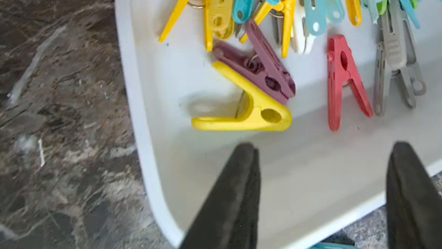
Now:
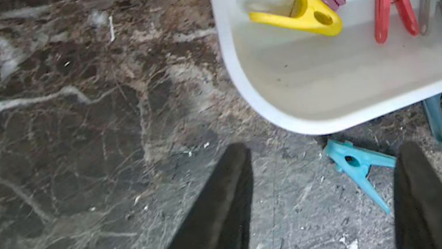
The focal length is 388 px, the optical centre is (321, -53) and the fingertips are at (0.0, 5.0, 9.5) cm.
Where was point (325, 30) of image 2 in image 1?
[274, 127]
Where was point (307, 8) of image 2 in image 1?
[253, 107]
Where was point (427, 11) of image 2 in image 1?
[381, 91]
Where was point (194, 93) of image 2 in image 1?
[135, 210]
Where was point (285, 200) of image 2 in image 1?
out of view
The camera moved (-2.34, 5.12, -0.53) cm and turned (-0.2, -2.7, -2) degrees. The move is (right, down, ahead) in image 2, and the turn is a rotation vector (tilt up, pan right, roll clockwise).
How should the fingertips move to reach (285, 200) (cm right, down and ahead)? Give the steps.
In image 1: out of view, so can't triangulate
Depth ≈ 22.7 cm
Right of the camera ≈ -2.1 cm
Down from the camera ≈ 13.9 cm
From the fingertips = (right, down, depth) − fingertips = (-2.1, 13.9, 22.7) − (0.0, 5.0, 9.5) = (-2.1, 8.9, 13.2) cm
Between the fingers? no
